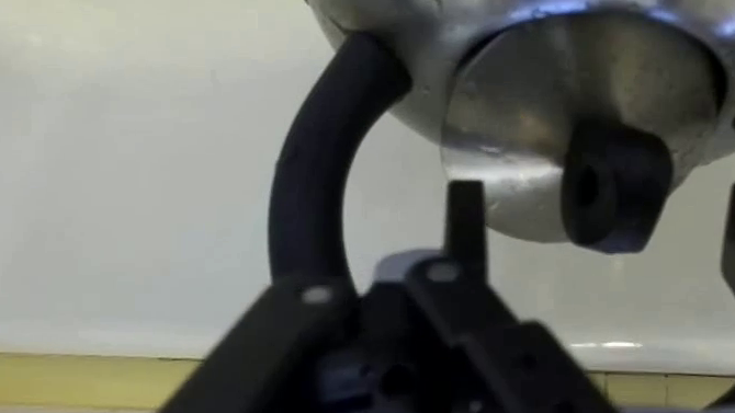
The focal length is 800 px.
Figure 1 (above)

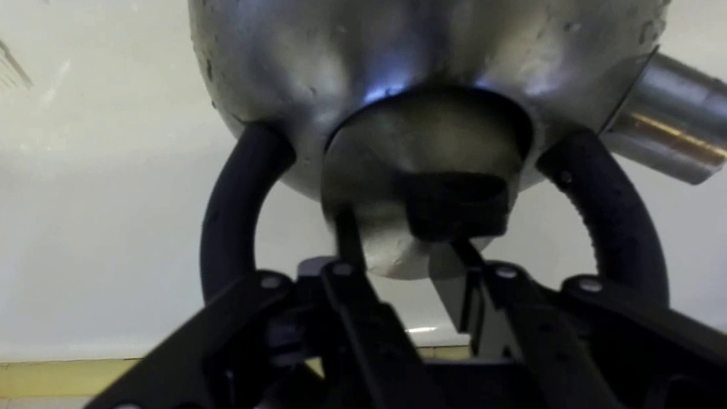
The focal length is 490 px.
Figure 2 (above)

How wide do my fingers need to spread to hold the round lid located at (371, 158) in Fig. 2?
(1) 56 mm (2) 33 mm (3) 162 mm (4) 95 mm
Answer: 1
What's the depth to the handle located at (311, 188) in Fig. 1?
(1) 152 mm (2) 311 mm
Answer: 1
